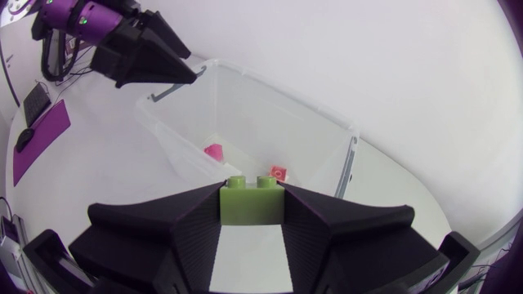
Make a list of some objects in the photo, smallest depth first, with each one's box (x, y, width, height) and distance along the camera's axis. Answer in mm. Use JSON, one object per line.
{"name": "pink toy brick", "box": [269, 166, 18, 16], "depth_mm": 357}
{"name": "clear plastic bin", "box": [136, 60, 223, 138], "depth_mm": 378}

